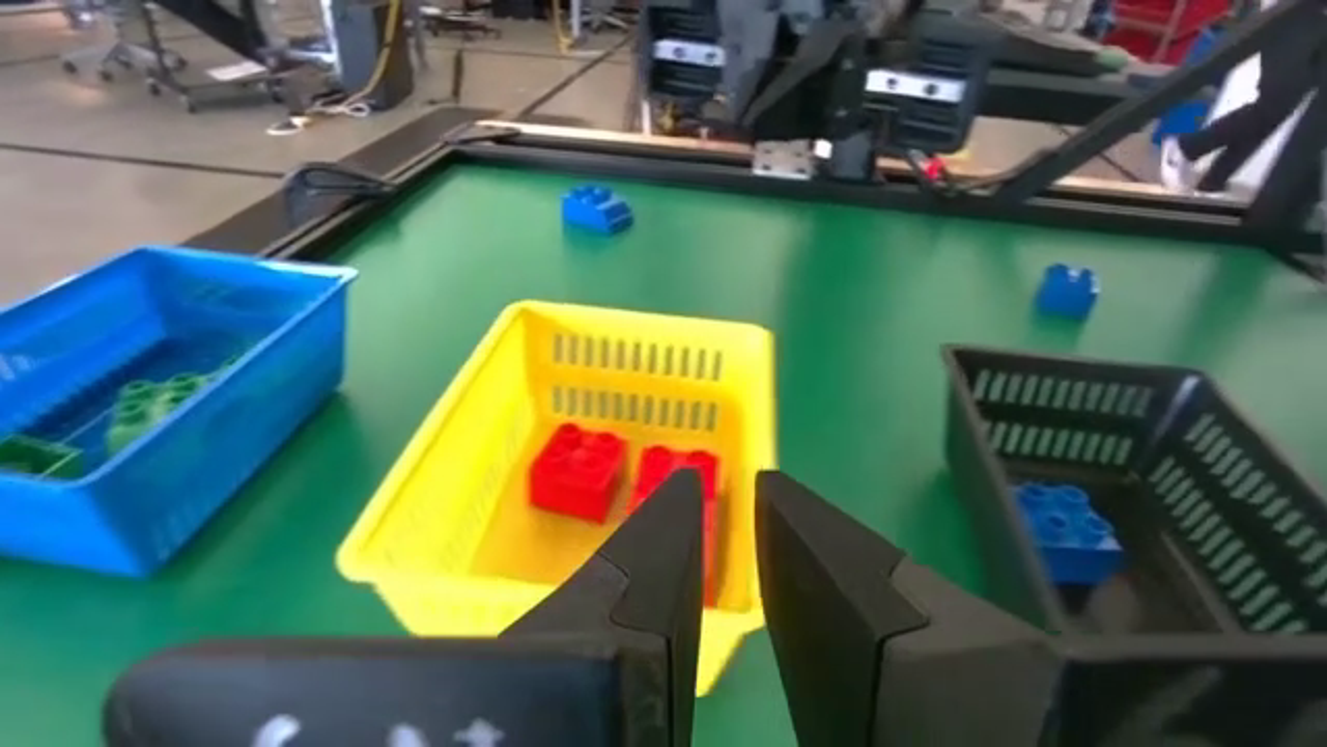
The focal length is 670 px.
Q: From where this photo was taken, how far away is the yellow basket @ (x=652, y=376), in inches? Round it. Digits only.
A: 12
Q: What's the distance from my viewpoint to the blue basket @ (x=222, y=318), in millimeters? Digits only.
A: 333
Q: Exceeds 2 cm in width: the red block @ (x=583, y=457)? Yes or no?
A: Yes
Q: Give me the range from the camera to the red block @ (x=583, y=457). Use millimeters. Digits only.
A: 269
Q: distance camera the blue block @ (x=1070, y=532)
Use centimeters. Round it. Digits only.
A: 25
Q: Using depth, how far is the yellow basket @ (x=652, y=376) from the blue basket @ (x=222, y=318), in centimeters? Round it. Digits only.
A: 22
